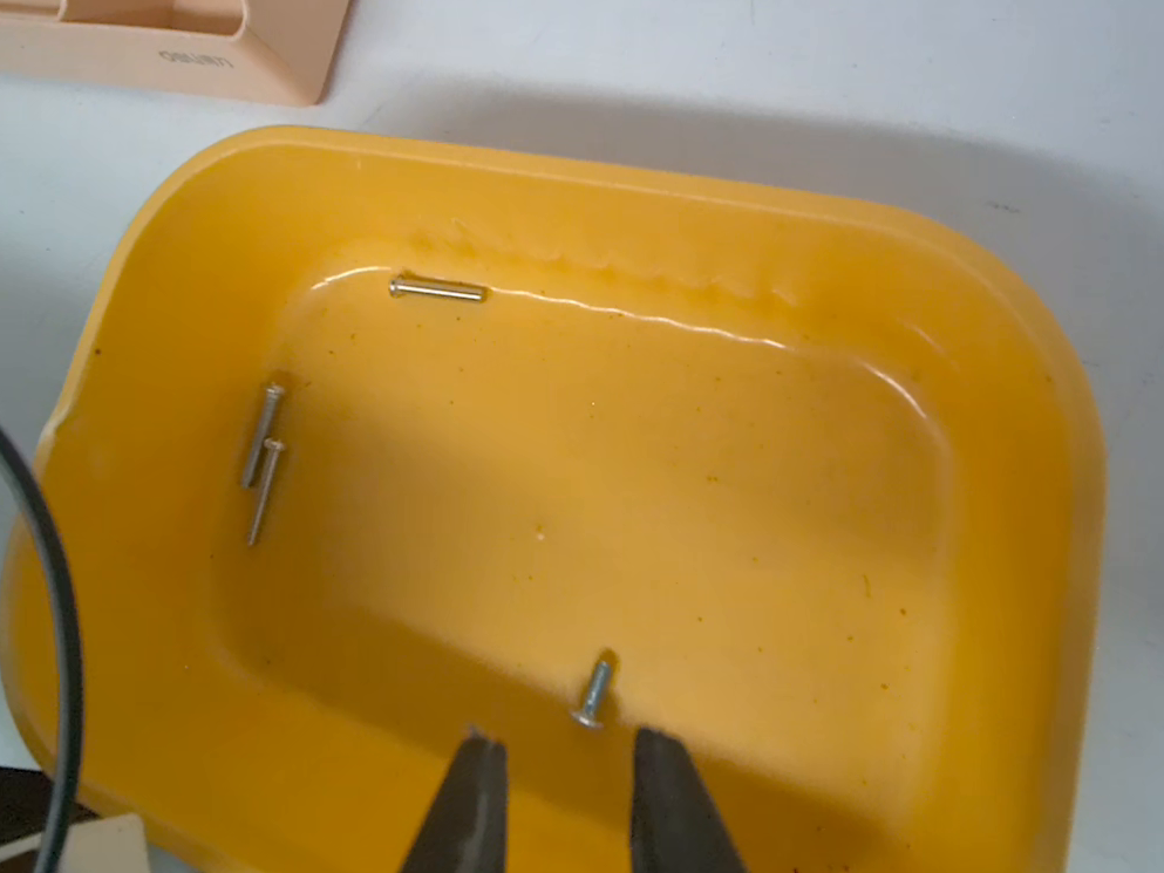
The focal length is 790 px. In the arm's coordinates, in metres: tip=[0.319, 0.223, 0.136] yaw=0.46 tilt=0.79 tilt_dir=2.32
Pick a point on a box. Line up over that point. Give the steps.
Box: pixel (591, 182)
Going straight down, the gripper lands at: (683, 672)
Error right in the picture ≈ -0.009 m
Error up in the picture ≈ 0.106 m
Picture right, in the arm's axes = (cos(yaw), sin(yaw)) = (cos(0.46), sin(0.46)) = (0.896, 0.444)
Picture up, in the arm's axes = (-sin(yaw), cos(yaw)) = (-0.444, 0.896)
Move = error right × picture right + error up × picture up = -0.009 × (0.896, 0.444) + 0.106 × (-0.444, 0.896) = (-0.055, 0.091) m
New position = tip + move = (0.319, 0.223) + (-0.055, 0.091) = (0.264, 0.314) m
Distance to move = √((-0.055)² + 0.091²) = 0.106 m
Lined up before moving (within 0.02 m)? 0.106 ≥ 0.02, so no
